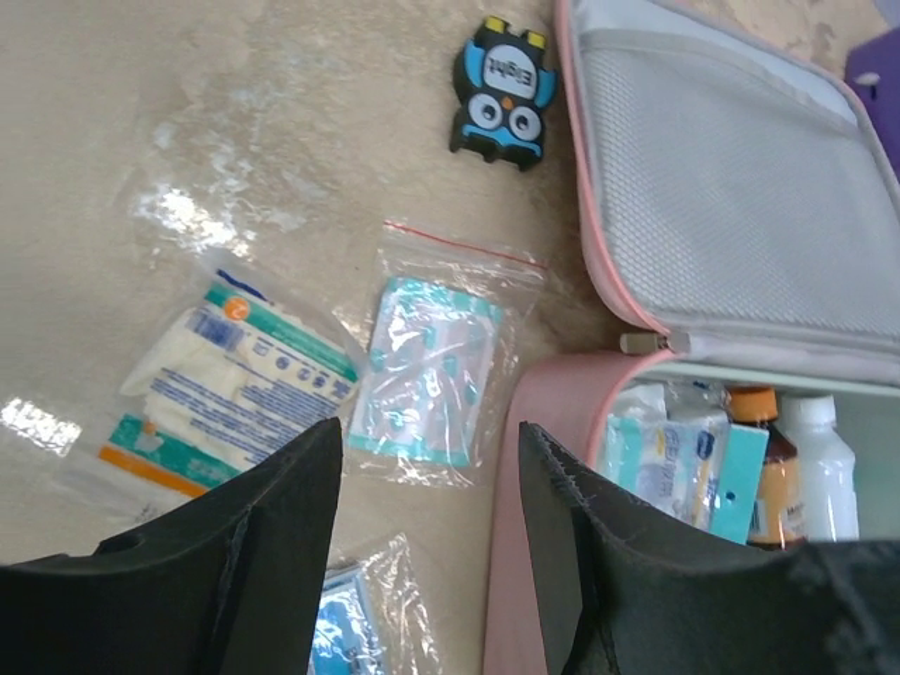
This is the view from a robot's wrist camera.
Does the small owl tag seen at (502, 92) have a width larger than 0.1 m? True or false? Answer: false
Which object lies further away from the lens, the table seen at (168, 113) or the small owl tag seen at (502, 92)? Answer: the small owl tag
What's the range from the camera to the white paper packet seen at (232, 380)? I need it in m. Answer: 0.240 m
